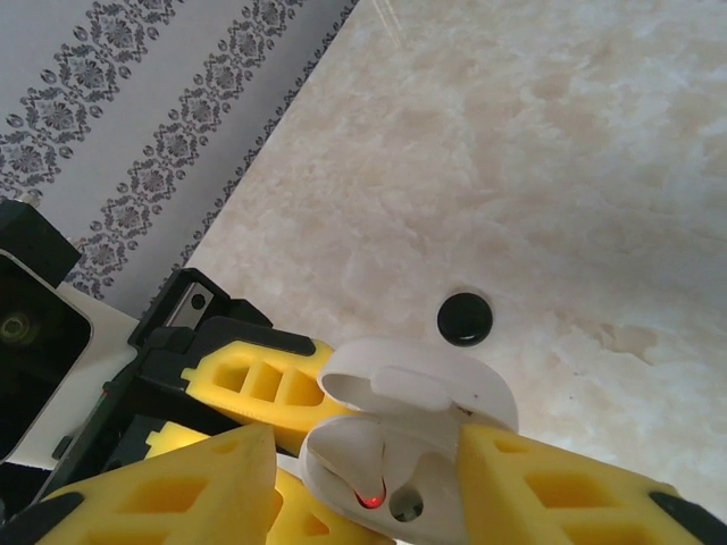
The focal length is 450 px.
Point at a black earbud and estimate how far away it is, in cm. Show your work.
Position in the image: (466, 319)
Opposite edges: (437, 319), (492, 319)
Apparent size = 492 - 437 = 55 px
Actual size ≈ 4.8 cm
Depth = focal length × actual size / apparent size = 450 × 4.8 / 55 = 39.3 cm
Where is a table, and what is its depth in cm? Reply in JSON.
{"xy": [545, 170], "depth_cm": 43.4}
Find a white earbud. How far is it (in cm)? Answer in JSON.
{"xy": [347, 455], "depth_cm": 9.6}
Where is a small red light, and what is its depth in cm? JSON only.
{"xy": [366, 497], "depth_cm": 9.6}
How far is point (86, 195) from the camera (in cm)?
55.6
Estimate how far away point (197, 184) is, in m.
0.665
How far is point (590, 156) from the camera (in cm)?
42.1
